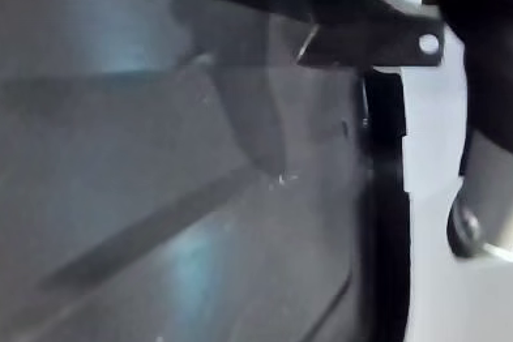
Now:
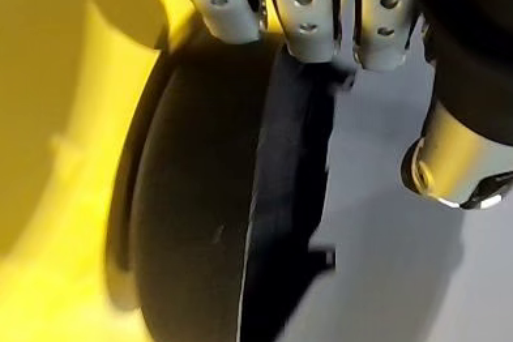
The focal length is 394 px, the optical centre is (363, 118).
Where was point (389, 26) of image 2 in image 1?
moved
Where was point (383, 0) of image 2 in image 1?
moved
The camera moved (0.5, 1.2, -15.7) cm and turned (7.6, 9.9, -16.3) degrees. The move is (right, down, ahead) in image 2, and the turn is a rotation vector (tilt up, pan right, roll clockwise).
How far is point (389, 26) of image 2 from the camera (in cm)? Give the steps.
In image 1: it moved, so can't triangulate
Estimated depth ≈ 10.3 cm
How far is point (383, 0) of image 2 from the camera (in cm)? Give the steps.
In image 1: it moved, so can't triangulate
Estimated depth ≈ 9.6 cm
